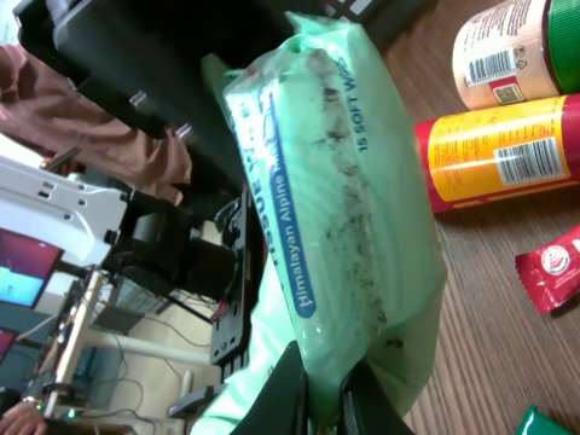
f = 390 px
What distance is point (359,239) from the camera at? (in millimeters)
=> Looks like 74 millimeters.
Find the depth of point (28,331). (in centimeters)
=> 210.9 centimeters from the camera.
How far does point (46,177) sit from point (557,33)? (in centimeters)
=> 41.0 centimeters
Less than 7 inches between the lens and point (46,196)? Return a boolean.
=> False
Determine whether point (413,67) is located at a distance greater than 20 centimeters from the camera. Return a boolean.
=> True
